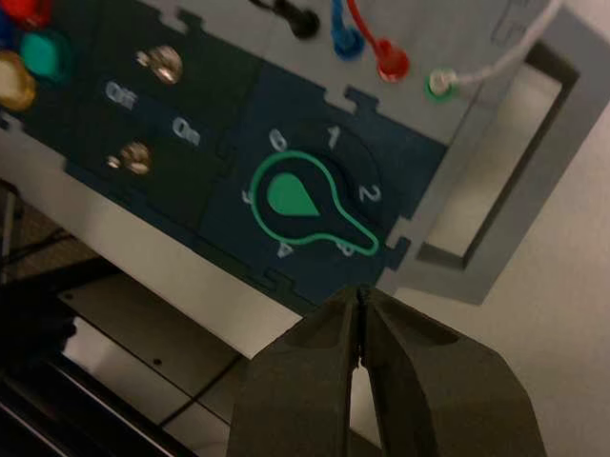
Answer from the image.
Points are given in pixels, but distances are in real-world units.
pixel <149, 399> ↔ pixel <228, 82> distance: 0.41 m
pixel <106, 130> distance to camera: 0.25 m
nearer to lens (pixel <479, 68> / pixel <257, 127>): Pixel <479, 68>
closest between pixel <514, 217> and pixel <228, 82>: Pixel <514, 217>
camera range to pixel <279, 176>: 0.19 m
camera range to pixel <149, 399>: 0.49 m
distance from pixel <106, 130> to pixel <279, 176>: 0.12 m
